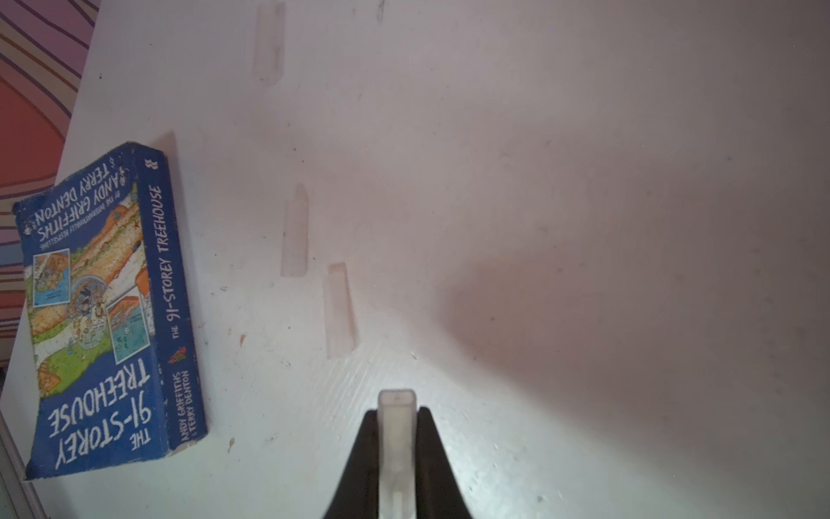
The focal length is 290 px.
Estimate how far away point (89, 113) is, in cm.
27.4
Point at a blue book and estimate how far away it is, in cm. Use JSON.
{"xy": [122, 411], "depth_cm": 19.0}
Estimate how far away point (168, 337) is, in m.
0.192
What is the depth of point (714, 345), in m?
0.099
